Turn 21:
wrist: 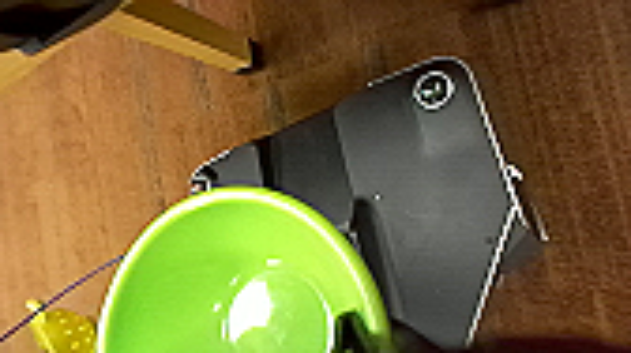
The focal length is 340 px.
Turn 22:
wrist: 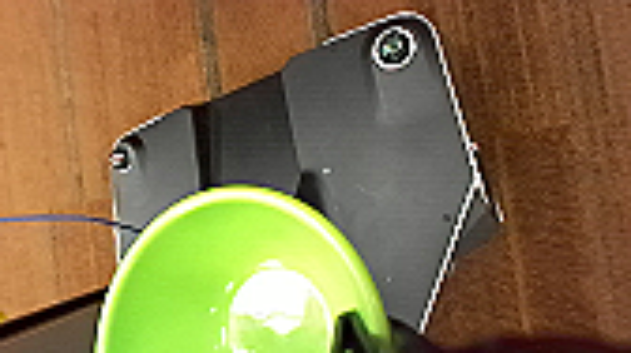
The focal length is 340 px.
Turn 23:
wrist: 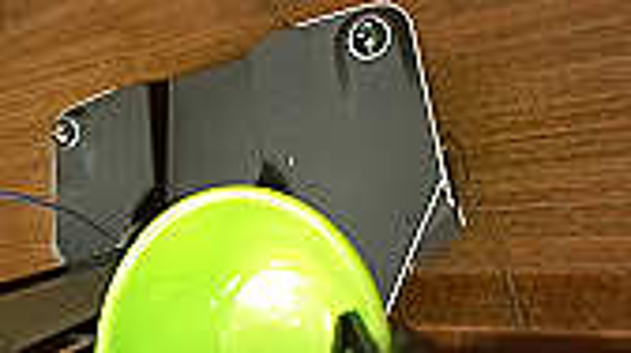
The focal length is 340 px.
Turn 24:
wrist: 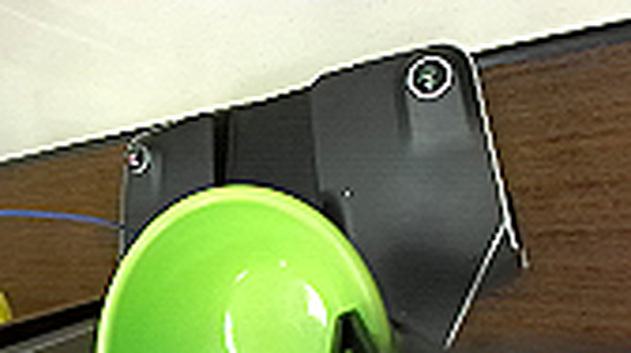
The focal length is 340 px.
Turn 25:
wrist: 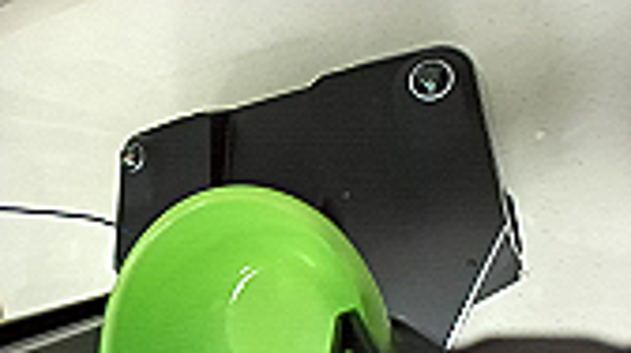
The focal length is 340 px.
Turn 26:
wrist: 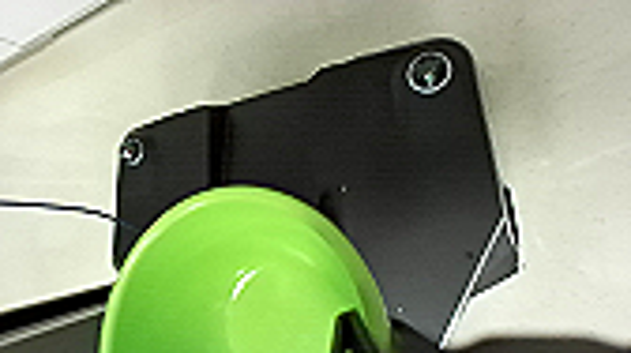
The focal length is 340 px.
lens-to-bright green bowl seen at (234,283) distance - 179 millimetres.
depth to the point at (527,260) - 629 millimetres.
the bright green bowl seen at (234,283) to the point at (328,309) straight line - 51 millimetres.
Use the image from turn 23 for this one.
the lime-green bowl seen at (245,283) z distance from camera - 181 millimetres.
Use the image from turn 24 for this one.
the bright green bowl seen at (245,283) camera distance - 189 millimetres.
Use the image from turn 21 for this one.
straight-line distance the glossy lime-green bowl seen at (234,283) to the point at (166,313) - 42 millimetres.
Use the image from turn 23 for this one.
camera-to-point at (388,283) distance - 400 millimetres.
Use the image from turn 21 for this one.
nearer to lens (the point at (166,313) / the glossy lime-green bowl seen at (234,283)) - The point at (166,313).
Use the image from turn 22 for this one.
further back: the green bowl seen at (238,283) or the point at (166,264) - The green bowl seen at (238,283).
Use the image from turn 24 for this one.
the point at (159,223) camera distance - 161 millimetres.
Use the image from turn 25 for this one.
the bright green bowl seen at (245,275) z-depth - 174 millimetres.
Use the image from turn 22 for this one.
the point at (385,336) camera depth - 117 millimetres.
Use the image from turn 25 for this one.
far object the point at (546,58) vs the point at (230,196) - The point at (546,58).
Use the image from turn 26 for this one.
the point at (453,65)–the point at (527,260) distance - 422 millimetres.
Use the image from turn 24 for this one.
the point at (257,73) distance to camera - 844 millimetres.
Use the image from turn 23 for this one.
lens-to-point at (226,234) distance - 168 millimetres.
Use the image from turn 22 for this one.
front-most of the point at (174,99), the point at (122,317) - The point at (122,317).
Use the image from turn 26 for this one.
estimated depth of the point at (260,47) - 880 millimetres.
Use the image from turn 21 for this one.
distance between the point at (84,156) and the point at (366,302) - 1861 millimetres.
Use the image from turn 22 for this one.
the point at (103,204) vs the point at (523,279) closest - The point at (523,279).
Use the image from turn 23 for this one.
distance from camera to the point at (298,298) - 172 millimetres.
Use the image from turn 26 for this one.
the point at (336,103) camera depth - 481 millimetres.
